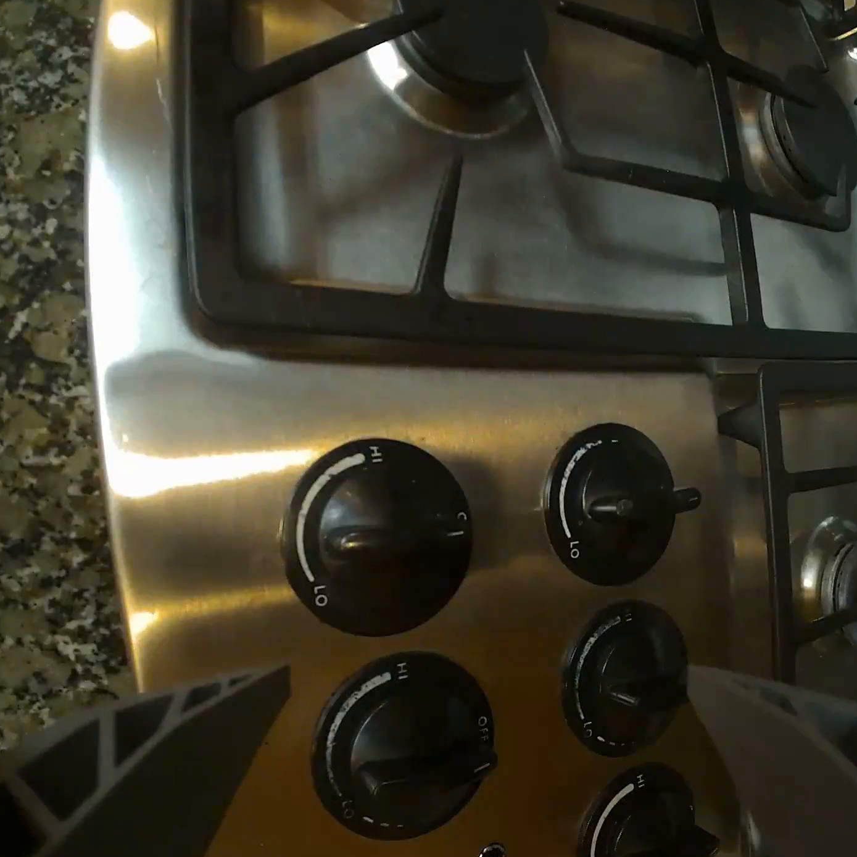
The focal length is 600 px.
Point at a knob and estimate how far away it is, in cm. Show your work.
Location: (400, 748)
Opposite edges: (334, 818), (470, 674)
Size in pixels = sqrt((470 - 334)**2 + (818 - 674)**2) = 198 px
Real size ~ 6.8 cm
Distance = focal length * real size / size in pixels = 600 * 6.8 / 198 = 20.6 cm
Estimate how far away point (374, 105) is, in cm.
22.8
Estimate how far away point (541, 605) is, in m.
0.24
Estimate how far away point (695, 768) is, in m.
0.28
